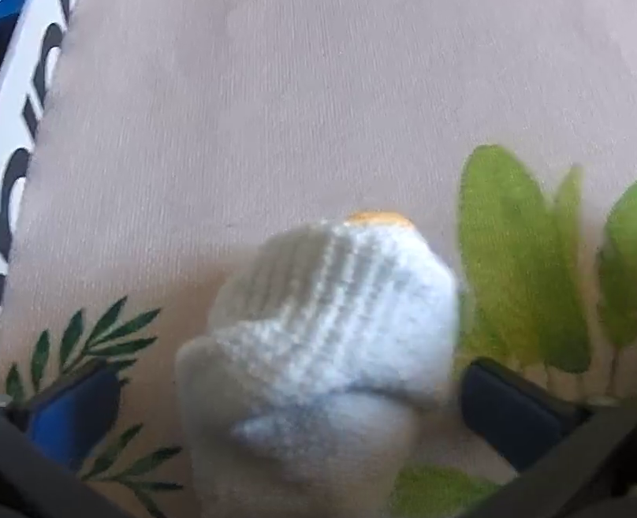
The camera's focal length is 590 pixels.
Distance of the point at (587, 136) from the lens? (Unit: centimetres) No need to be exact. 20
Please estimate how far the point at (221, 478) lies from the point at (587, 136). (Unit: centimetres) No need to be exact. 17
the depth at the point at (221, 478)? (Unit: centimetres) No need to be exact. 11
Of the two, the point at (440, 474) and the point at (27, 273), which is closest to the camera? point at (440, 474)
What's the z-distance of the point at (119, 464) from the camera? (Unit: centimetres) No need to be exact. 14
